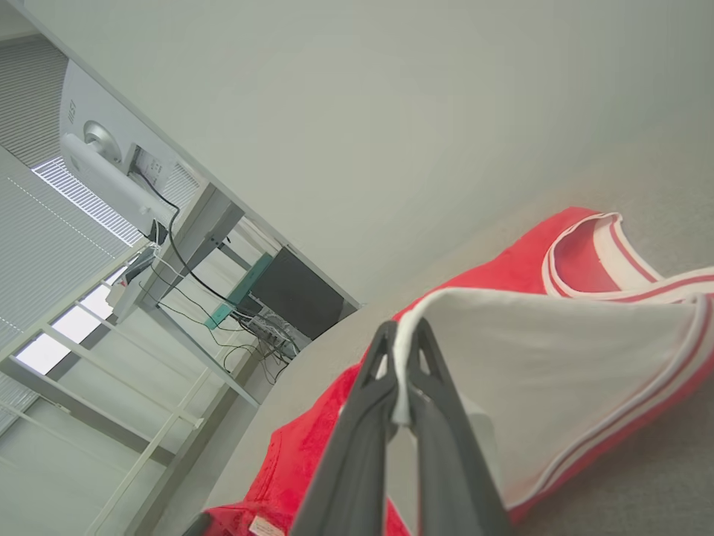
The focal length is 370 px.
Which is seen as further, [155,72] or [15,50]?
[15,50]

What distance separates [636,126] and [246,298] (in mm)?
1184

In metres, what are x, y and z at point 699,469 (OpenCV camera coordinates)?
(0.141, 0.084, 0.133)

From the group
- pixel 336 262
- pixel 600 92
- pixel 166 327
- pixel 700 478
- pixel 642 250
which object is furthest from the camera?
pixel 166 327

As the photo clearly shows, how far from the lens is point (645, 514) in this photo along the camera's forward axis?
13.9 centimetres

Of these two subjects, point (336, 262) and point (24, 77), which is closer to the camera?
point (336, 262)

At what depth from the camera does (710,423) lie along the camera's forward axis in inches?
5.48

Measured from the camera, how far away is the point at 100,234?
66.25 inches

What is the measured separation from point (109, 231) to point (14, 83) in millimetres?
675

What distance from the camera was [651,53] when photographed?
48.0 centimetres

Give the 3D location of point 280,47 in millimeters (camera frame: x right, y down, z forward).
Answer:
(-128, -369, 626)

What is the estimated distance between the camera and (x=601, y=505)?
0.154m

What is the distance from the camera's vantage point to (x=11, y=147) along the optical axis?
60.25 inches

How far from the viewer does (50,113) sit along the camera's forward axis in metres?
1.618

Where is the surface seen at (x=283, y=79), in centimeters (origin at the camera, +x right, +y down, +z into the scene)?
(-12.7, -33.1, 66.0)

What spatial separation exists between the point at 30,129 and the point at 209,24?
4.716 ft

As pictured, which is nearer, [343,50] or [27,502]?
[343,50]

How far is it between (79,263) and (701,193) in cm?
196.9

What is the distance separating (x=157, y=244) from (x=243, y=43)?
697mm

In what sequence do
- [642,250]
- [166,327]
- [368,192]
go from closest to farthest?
1. [642,250]
2. [368,192]
3. [166,327]

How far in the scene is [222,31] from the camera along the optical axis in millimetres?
627

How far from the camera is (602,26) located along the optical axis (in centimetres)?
48.4

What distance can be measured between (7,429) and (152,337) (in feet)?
1.885
